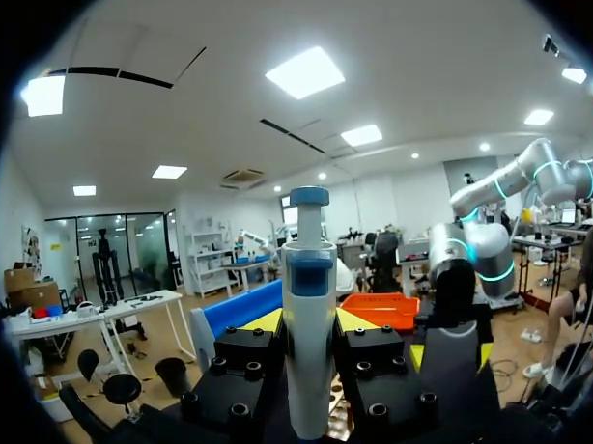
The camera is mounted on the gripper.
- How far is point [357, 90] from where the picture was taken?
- about 194 centimeters
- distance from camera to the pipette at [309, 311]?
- about 8 centimeters
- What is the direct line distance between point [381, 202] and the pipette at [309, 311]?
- about 547 centimeters
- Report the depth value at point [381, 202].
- about 505 centimeters
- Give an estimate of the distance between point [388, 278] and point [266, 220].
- about 523 centimeters
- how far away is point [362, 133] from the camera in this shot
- about 300 centimeters
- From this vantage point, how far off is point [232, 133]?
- about 261 centimeters
